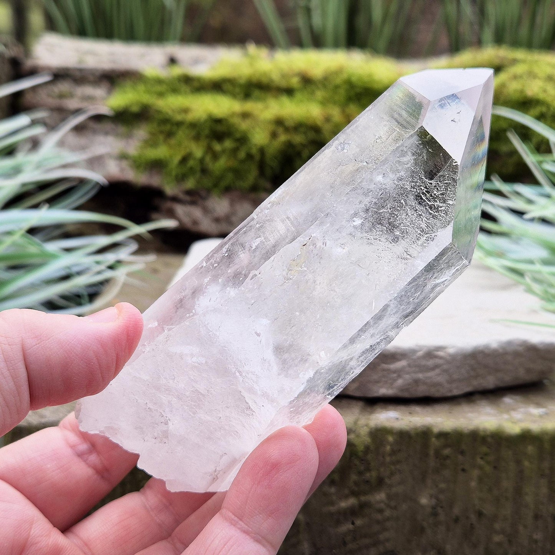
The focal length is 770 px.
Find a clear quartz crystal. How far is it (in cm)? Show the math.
Position in the image: (307, 285)
Edge pixels: (141, 465), (491, 72)
Size in pixels = sqrt((491 - 141)**2 + (465 - 72)**2) = 526 px
Actual size ~ 11.0 cm
Distance from the camera = focal length * actual size / size in pixels = 770 * 11.0 / 526 = 16.1 cm
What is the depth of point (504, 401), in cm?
21.8
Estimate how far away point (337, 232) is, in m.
0.158
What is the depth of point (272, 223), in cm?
16.3
